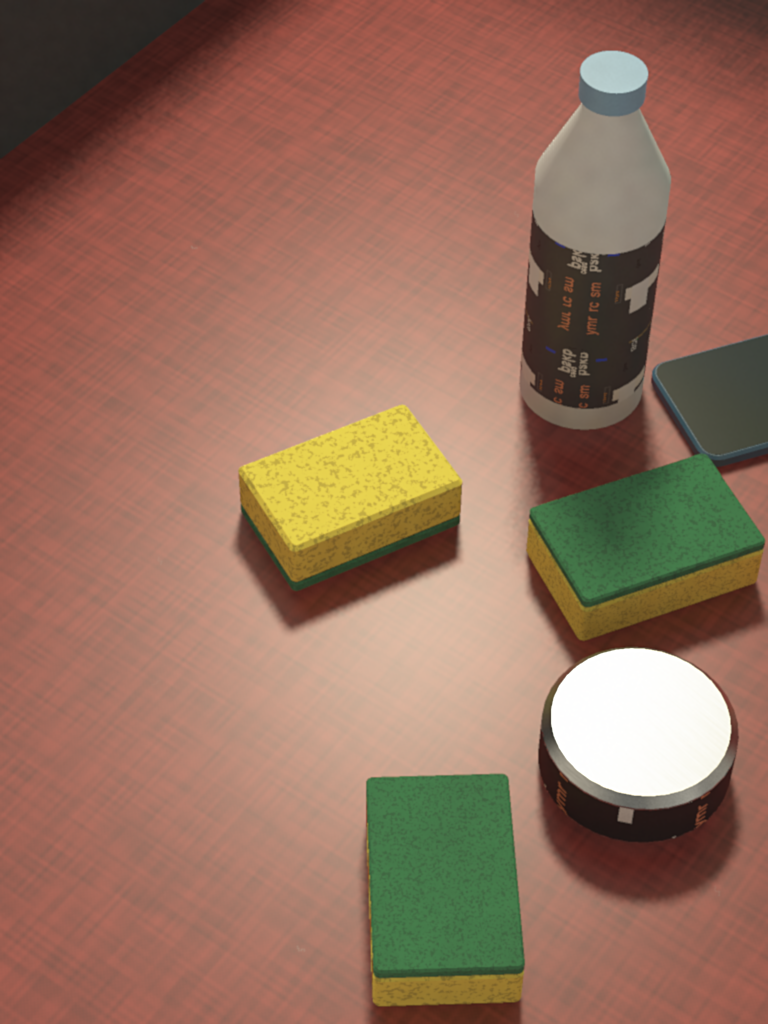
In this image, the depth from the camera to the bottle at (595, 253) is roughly 101.6 cm.
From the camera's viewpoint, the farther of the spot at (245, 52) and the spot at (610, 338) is the spot at (245, 52).
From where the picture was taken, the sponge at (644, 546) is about 101.6 cm away.
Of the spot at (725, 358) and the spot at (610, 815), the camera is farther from the spot at (725, 358).
